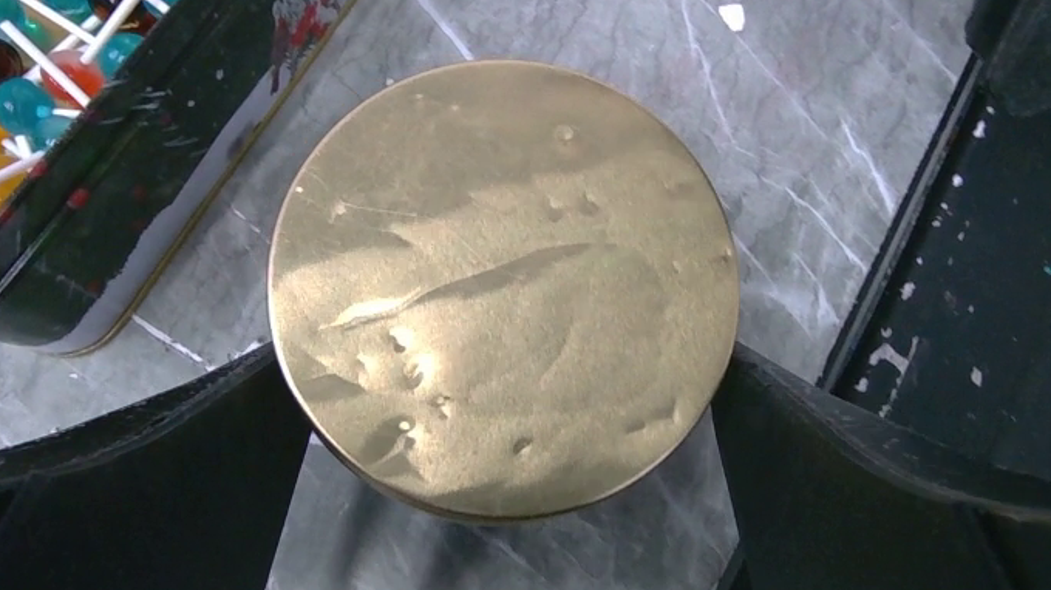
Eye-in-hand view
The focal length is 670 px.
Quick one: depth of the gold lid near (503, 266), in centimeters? 11.4cm.
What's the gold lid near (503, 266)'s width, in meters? 0.079m.
